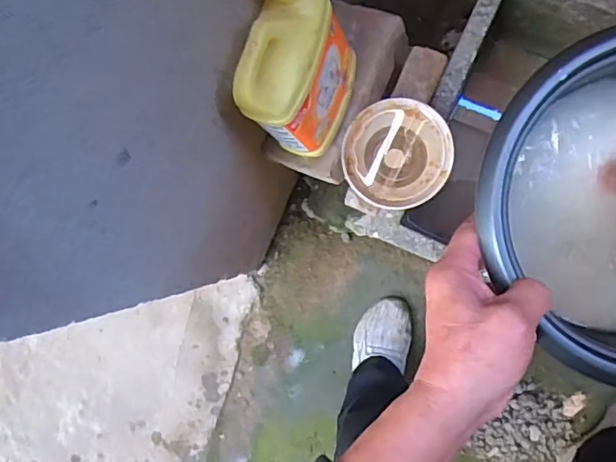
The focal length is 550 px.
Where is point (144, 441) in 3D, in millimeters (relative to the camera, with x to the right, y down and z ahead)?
(-341, 440, 1133)

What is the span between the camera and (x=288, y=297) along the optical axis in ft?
3.42

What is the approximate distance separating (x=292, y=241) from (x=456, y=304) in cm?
70.5

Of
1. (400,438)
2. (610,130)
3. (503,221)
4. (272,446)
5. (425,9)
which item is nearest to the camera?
(400,438)

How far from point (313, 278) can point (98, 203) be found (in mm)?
648

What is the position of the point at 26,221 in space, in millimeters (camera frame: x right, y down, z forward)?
(-177, -6, 346)

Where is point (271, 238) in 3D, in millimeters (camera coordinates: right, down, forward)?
(-67, 15, 1016)

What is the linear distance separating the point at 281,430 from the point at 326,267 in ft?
1.13

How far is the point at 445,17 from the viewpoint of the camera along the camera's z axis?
0.95 metres

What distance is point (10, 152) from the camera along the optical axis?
0.32 meters

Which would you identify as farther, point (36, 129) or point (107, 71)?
point (107, 71)

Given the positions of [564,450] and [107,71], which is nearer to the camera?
[107,71]

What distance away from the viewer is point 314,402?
1053mm

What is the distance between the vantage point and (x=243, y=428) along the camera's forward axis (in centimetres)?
109.7

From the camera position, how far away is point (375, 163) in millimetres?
688

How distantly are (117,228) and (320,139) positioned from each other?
27.8 cm

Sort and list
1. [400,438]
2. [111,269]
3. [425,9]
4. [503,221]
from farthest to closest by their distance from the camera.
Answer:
[425,9]
[111,269]
[503,221]
[400,438]

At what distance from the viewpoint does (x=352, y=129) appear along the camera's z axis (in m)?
0.69

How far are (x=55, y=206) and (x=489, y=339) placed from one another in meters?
0.29

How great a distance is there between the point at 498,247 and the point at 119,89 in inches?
11.19

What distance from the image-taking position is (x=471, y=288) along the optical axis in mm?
337

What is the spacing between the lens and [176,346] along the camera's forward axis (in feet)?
3.61

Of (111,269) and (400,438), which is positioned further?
(111,269)
